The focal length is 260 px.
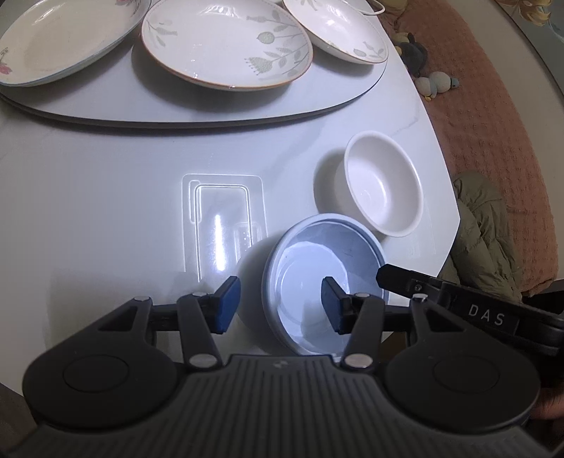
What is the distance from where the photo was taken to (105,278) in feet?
0.580

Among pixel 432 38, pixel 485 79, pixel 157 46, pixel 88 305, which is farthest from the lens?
pixel 432 38

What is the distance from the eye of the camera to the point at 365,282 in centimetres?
21.4

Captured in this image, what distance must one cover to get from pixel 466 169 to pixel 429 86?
477 millimetres

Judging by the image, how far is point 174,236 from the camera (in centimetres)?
20.8

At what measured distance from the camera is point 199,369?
5.7 centimetres

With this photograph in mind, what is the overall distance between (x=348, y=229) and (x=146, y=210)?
0.551 feet

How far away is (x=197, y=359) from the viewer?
6.1 centimetres

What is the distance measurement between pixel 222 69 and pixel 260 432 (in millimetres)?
274

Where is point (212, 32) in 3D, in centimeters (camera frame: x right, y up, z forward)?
(-7.7, 21.1, 23.4)

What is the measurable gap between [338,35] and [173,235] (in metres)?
0.372

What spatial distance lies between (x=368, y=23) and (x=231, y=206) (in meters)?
0.391

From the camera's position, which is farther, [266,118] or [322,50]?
[322,50]

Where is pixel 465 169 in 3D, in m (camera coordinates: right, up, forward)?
(0.932, 0.265, 1.088)

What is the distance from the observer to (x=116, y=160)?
199mm

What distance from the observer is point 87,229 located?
17.8 cm

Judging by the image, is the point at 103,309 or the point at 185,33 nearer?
the point at 103,309

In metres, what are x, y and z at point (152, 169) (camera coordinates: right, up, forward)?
(-0.113, 0.046, 0.211)

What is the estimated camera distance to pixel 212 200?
22.9 cm

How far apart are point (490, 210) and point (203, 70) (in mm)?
1151

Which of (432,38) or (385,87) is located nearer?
(385,87)

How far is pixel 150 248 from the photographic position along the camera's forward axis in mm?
198

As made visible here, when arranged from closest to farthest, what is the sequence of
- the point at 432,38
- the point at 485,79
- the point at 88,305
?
1. the point at 88,305
2. the point at 485,79
3. the point at 432,38
